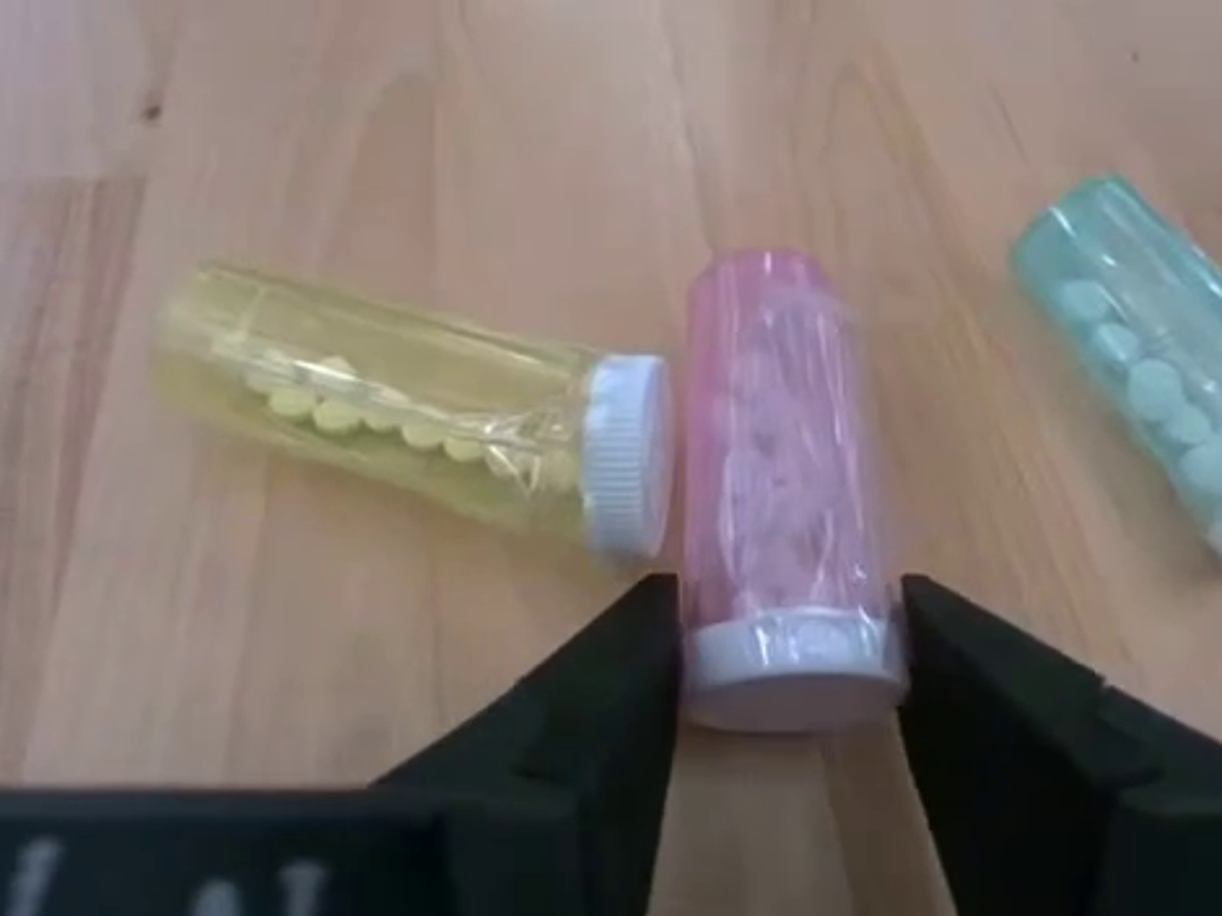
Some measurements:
Prompt: Guess the length of the yellow bottle located at (509,424).
[1] 2.8 in
[2] 5.4 in
Response: [1] 2.8 in

Prompt: Tell me how long the pink bottle located at (787,587) is, end to end.
[1] 2.5 in
[2] 1.4 in
[3] 0.8 in
Response: [1] 2.5 in

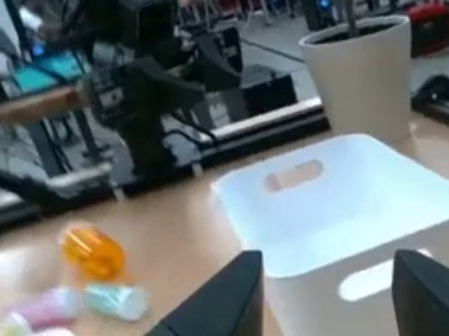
Prompt: Guess the length of the orange bottle located at (91,249).
[1] 4.5 in
[2] 2.8 in
[3] 1.8 in
Response: [2] 2.8 in

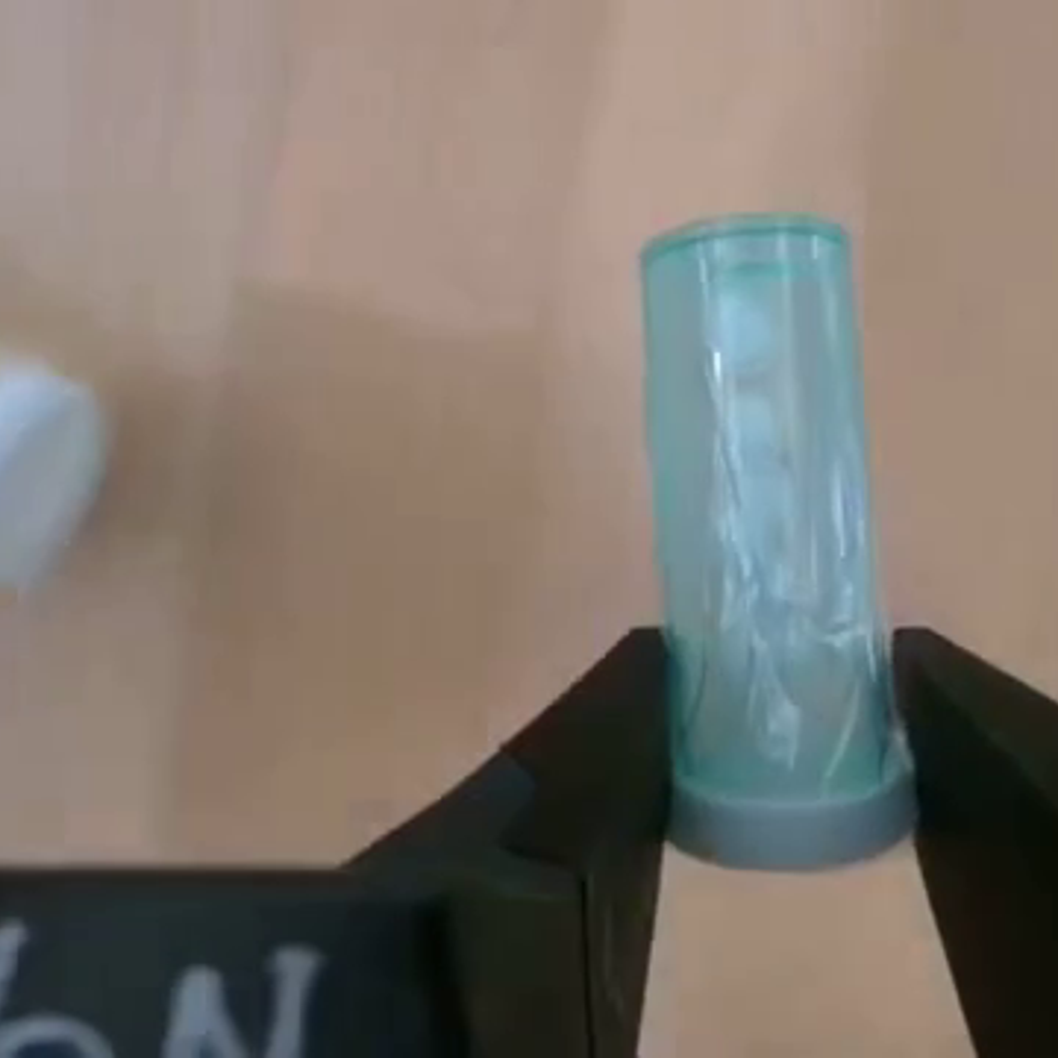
Prompt: Guess the length of the translucent teal cylindrical bottle located at (783,721).
[1] 5.1 in
[2] 2.5 in
Response: [2] 2.5 in

